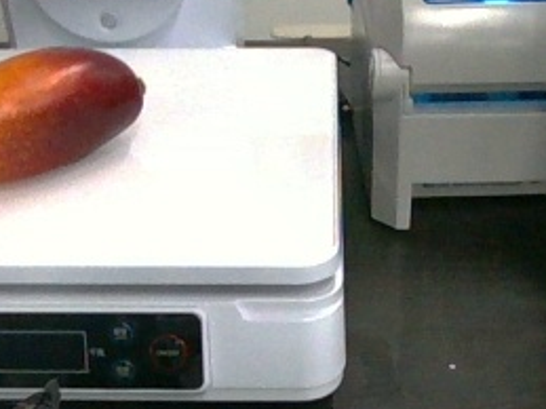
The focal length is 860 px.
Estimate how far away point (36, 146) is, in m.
0.411
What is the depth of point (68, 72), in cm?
41.9
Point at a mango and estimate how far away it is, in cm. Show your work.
Location: (20, 119)
Endpoints: (0, 63), (43, 171)
Size in pixels = √((43 - 0)² + (171 - 63)²) = 116 px
Actual size ≈ 5.5 cm
Depth = focal length · actual size / size in pixels = 860 · 5.5 / 116 = 40.8 cm
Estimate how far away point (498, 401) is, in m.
0.419
